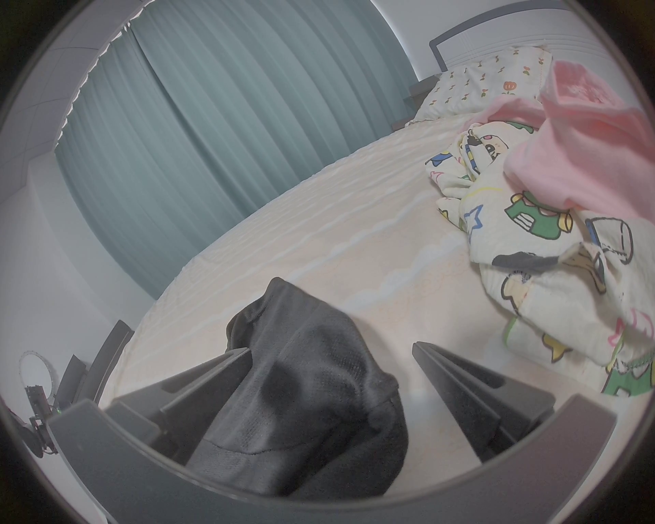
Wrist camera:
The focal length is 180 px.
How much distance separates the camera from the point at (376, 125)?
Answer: 40.9 inches
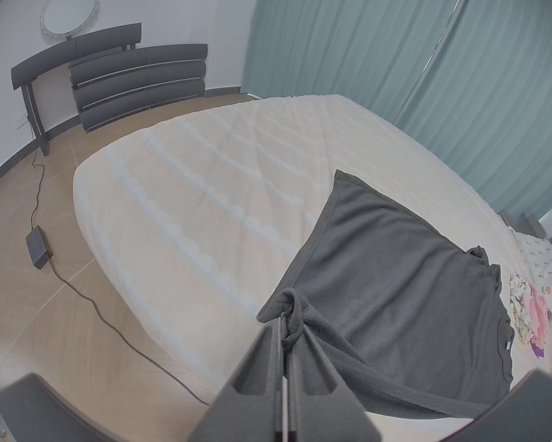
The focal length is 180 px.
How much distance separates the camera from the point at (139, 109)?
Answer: 47.4 inches
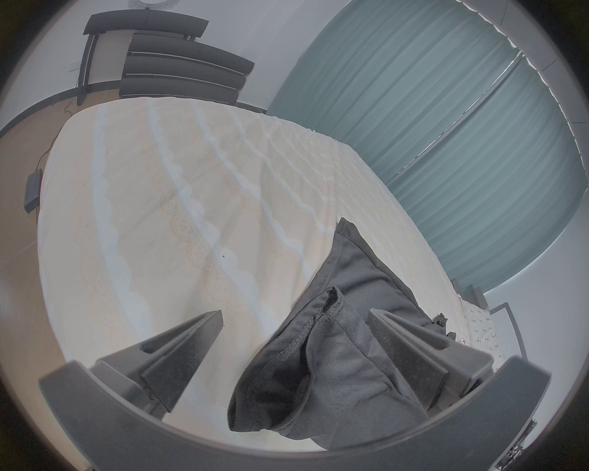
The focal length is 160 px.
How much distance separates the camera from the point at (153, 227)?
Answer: 4.0 inches
